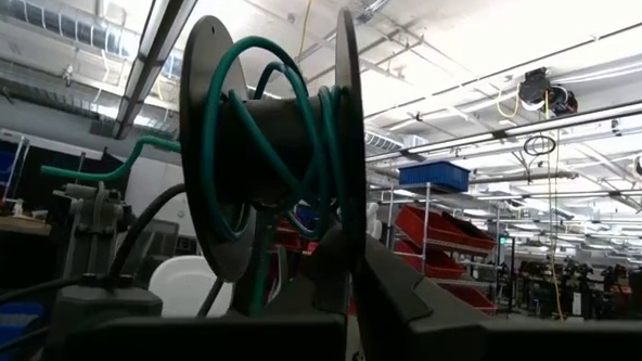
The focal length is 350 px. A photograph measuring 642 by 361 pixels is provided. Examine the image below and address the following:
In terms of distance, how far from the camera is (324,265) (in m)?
0.078

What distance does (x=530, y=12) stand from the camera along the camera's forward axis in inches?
113.52

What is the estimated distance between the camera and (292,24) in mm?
3369

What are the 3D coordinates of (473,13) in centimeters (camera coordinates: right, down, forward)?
(129.9, -142.5, 299.8)

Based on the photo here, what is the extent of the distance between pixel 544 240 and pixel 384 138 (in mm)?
2867

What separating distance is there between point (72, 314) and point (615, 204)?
629.4 cm

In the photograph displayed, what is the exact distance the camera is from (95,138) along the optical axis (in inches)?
191.40

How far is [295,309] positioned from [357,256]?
0.101 ft

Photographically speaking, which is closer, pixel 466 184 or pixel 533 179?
pixel 466 184

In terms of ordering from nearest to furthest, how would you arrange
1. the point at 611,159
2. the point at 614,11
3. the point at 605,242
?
the point at 614,11, the point at 611,159, the point at 605,242

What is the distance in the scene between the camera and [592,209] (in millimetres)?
4969

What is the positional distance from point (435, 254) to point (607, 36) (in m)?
2.369

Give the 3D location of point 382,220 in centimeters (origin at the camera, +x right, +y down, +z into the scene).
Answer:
(63.5, 41.9, 365.8)

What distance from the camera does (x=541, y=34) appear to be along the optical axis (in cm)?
309.2

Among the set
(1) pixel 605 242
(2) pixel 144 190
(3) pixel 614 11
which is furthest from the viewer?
(1) pixel 605 242

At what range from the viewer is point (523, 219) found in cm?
513.3

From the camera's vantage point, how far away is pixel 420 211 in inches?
125.58

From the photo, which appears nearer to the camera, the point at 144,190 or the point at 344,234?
the point at 344,234

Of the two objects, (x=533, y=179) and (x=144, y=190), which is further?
(x=533, y=179)

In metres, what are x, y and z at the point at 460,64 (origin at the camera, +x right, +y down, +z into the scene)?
(1.441, -1.201, 3.641)

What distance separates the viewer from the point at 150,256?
143.82 inches

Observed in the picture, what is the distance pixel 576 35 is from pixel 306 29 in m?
2.393

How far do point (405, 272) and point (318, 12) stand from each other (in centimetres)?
349.3
